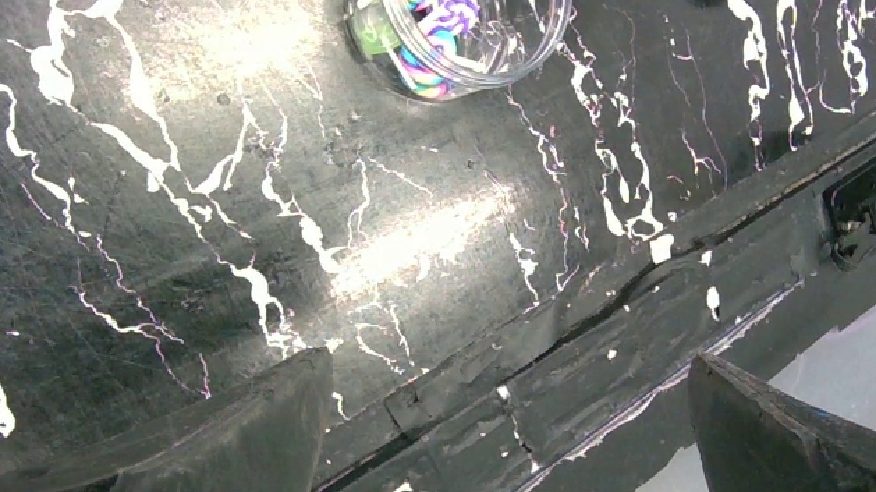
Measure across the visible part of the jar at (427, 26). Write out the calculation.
Real span ≈ 10.7 cm
Edges: (347, 26), (566, 26)
Span in pixels = 566 - 347 = 219 px
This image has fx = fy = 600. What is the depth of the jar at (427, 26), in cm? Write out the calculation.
Distance from the camera = focal length · real span / span in pixels = 600 · 10.7 / 219 = 29.3 cm
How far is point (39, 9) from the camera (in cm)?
22.1
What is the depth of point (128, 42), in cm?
23.5
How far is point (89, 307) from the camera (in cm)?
24.1
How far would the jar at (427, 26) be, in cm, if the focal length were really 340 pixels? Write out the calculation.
Distance from the camera = focal length · real span / span in pixels = 340 · 10.7 / 219 = 16.6 cm
